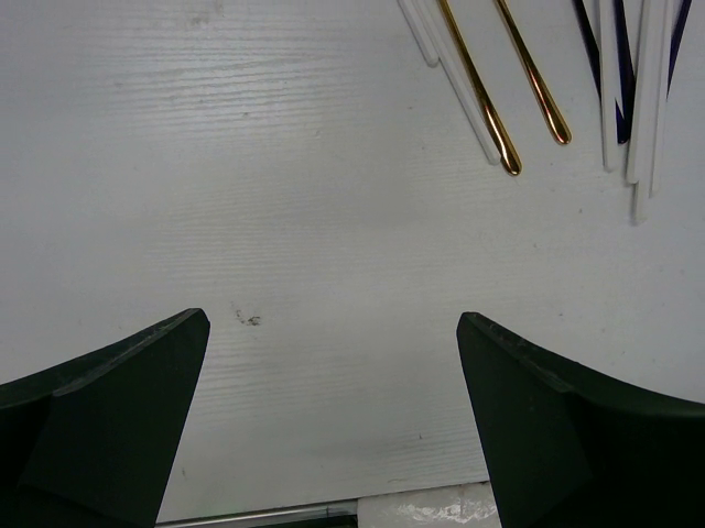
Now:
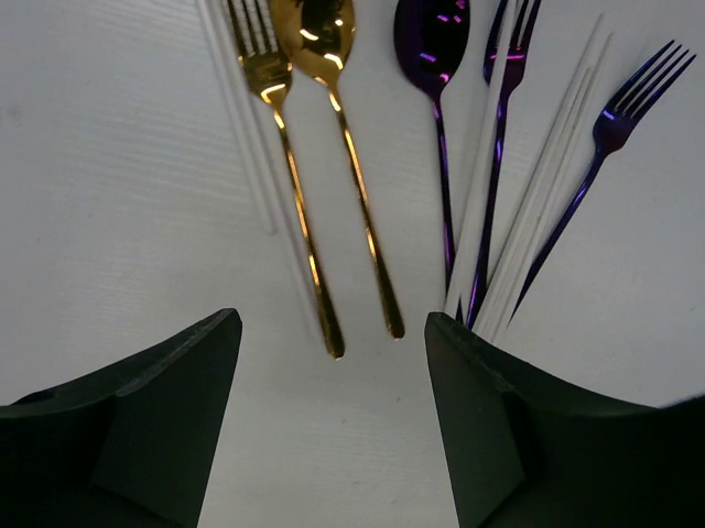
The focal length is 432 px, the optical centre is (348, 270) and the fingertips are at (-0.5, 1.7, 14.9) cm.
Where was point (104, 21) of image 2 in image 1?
out of view
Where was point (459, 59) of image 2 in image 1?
out of view
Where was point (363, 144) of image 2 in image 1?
out of view
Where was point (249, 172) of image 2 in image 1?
[406, 3]
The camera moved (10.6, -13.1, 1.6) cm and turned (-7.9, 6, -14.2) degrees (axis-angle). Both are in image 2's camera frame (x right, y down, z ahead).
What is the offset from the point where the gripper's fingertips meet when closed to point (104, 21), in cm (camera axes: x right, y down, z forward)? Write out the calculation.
Match in image 1: out of view, so can't triangulate
Estimated depth ≈ 19.9 cm
Right of the camera ≈ -11.4 cm
Down from the camera ≈ -11.7 cm
Offset = (right, down, depth) − fingertips = (-11.4, -11.7, 19.9) − (-0.5, 1.7, 14.9) = (-10.9, -13.4, 5.0) cm
Between the fingers? no
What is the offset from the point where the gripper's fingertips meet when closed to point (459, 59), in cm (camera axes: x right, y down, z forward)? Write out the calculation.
Match in image 1: out of view, so can't triangulate
Estimated depth ≈ 21.3 cm
Right of the camera ≈ 5.6 cm
Down from the camera ≈ -10.5 cm
Offset = (right, down, depth) − fingertips = (5.6, -10.5, 21.3) − (-0.5, 1.7, 14.9) = (6.1, -12.2, 6.4) cm
Between the fingers? no
